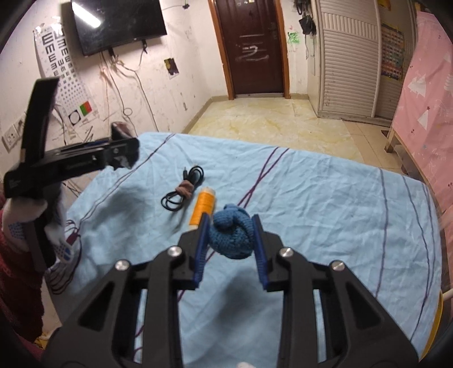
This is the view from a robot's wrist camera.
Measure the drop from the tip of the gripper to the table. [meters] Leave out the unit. 0.038
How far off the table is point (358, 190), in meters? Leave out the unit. 0.000
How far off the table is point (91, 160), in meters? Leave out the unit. 0.101
